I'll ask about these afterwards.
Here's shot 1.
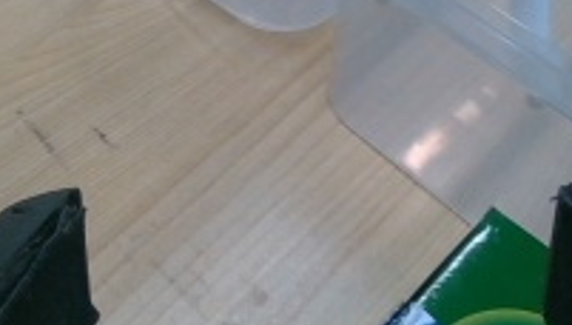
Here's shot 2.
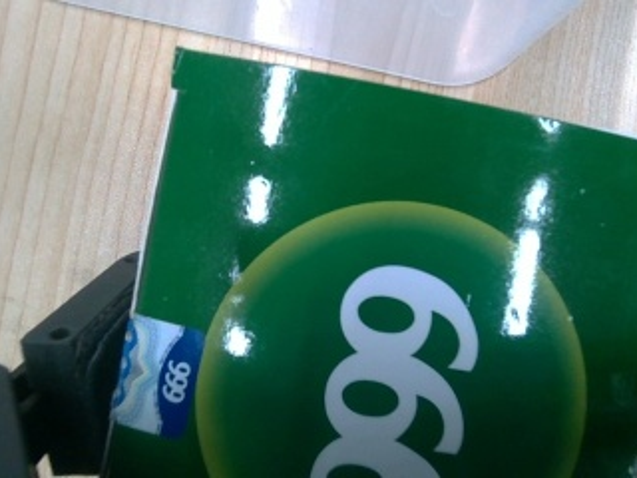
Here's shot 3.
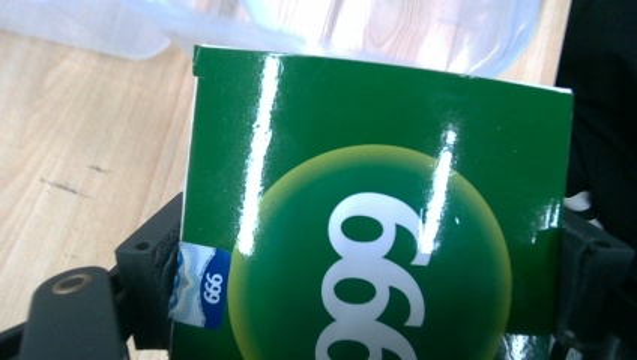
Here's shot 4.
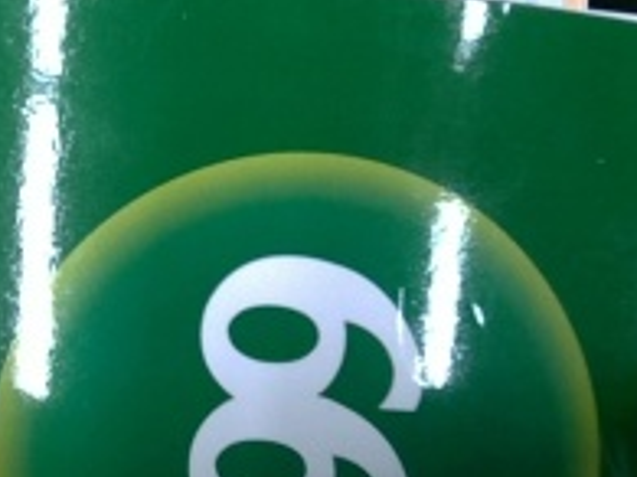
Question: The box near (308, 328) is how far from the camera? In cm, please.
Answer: 7.0

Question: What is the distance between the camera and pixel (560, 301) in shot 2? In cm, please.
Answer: 6.1

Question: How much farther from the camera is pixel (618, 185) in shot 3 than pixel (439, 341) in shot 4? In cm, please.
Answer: 20.6

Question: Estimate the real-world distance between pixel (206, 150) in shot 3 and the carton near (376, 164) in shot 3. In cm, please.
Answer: 3.5

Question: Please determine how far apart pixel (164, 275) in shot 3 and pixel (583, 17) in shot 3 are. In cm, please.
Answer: 34.6

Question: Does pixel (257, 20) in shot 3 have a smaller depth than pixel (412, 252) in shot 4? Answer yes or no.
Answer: No

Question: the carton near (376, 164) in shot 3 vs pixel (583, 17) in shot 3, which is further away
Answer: pixel (583, 17) in shot 3

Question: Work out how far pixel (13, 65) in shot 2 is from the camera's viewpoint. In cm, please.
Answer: 13.5

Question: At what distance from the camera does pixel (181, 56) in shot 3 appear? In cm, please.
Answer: 24.2

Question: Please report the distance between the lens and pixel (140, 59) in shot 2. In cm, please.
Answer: 13.6

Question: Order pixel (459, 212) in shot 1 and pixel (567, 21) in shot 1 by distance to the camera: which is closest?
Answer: pixel (459, 212) in shot 1

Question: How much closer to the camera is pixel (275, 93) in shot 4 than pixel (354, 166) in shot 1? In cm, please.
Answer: 19.9

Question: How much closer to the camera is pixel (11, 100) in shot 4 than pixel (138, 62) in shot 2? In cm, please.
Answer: 7.1

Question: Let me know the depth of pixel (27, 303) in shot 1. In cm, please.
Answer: 7.4

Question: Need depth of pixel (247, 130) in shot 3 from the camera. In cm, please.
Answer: 6.8

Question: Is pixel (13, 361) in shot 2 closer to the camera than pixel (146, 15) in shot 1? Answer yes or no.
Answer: Yes

